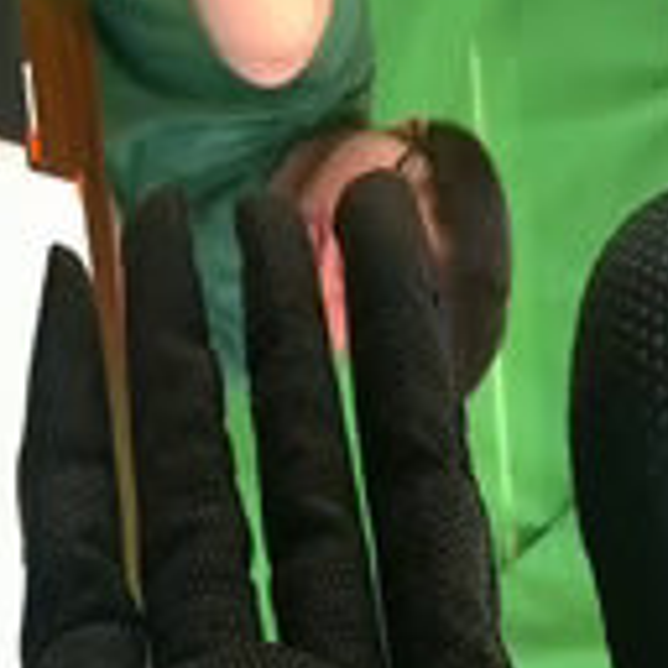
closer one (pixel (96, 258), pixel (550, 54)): pixel (96, 258)
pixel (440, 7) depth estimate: 4.6 ft
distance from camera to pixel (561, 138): 4.7 ft
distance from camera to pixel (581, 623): 4.9 ft
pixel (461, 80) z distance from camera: 4.6 ft
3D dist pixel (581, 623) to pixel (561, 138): 2.2 ft
